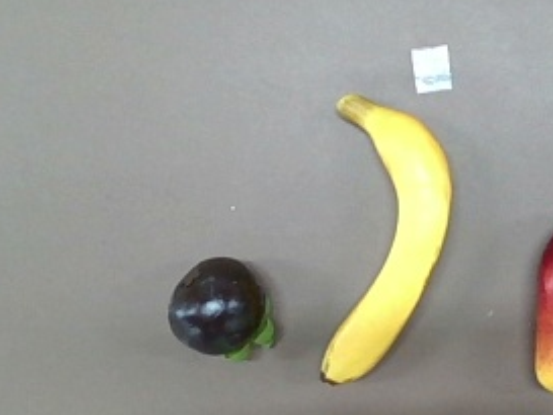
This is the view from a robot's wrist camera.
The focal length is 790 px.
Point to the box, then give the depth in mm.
This photo doesn't show any box.
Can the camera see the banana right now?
yes
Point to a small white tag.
[428, 67]
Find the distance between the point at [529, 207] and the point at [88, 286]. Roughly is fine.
307 mm
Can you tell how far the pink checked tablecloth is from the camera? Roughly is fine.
There isn't a pink checked tablecloth in this view.
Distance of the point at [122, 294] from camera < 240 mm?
no
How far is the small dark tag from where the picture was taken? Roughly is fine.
The camera can't see the small dark tag from here.
